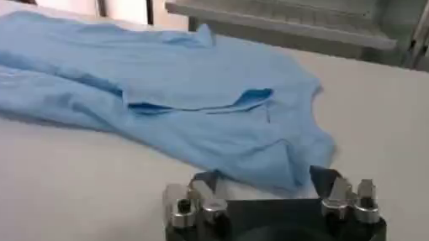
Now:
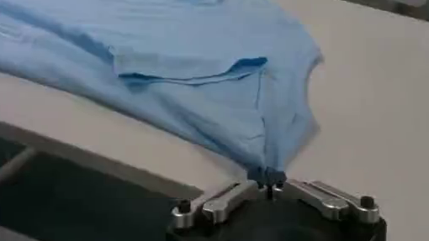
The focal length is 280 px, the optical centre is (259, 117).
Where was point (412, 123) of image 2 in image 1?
out of view
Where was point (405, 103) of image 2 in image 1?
out of view
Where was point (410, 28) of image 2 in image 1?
[397, 78]
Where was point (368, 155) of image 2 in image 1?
out of view
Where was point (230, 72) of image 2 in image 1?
moved
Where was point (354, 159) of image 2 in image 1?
out of view
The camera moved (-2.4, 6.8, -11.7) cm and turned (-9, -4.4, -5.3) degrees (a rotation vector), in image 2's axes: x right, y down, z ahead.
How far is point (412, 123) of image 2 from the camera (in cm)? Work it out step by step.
Same point in image 1: out of view, so can't triangulate
Depth by eye ≈ 32.7 cm
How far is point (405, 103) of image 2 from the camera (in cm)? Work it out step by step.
Same point in image 1: out of view, so can't triangulate
Depth by eye ≈ 35.7 cm
